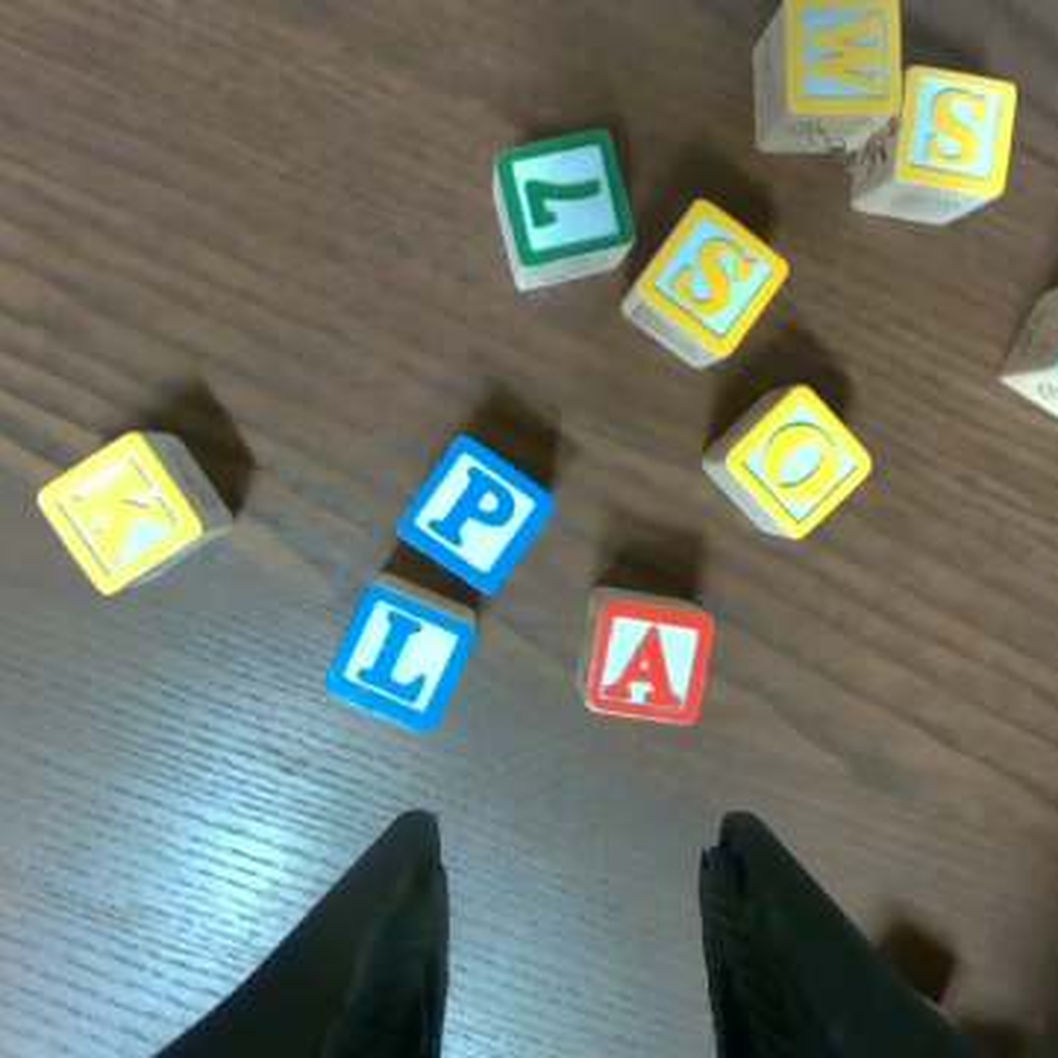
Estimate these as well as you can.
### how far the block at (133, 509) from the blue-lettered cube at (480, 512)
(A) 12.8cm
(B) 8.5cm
(B) 8.5cm

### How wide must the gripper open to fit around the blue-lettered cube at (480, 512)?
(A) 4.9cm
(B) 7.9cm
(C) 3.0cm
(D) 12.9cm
(C) 3.0cm

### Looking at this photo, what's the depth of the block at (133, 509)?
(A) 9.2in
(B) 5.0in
(A) 9.2in

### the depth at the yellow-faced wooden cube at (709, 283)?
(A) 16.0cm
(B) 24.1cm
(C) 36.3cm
(B) 24.1cm

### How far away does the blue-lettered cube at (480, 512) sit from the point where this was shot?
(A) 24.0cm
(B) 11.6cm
(A) 24.0cm

